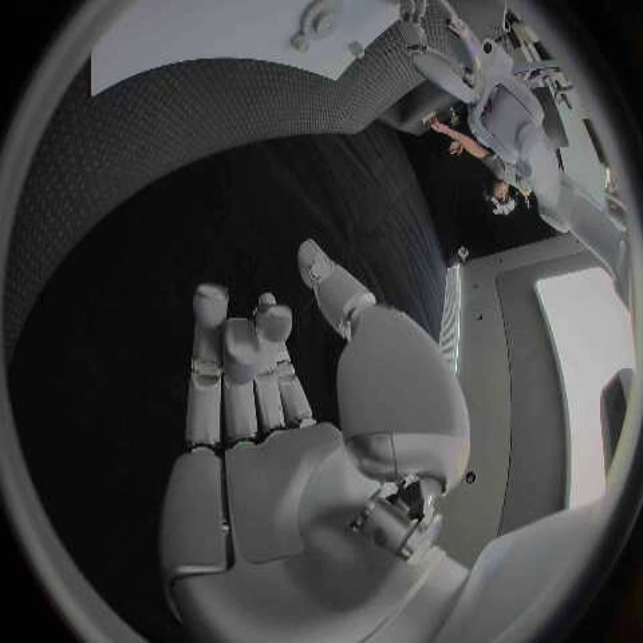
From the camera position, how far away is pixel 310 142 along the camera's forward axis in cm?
87.9

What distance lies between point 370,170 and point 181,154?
1555 millimetres

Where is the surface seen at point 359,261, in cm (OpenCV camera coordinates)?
(27.8, -29.8, 111.0)

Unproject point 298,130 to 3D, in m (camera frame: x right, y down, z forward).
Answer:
(-0.045, -0.378, 0.354)

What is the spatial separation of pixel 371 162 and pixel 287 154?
0.972m

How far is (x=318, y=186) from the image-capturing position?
90.2cm

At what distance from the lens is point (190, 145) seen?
0.177 metres

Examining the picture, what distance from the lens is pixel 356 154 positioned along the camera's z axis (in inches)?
47.07

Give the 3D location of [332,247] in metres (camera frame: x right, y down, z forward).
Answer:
(0.092, -0.320, 0.954)

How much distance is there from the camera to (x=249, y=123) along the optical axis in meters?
0.231

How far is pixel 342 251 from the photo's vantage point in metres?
1.006

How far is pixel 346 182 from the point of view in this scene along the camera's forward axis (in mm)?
1075

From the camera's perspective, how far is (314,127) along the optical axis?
381mm

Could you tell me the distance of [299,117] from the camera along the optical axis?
0.303m
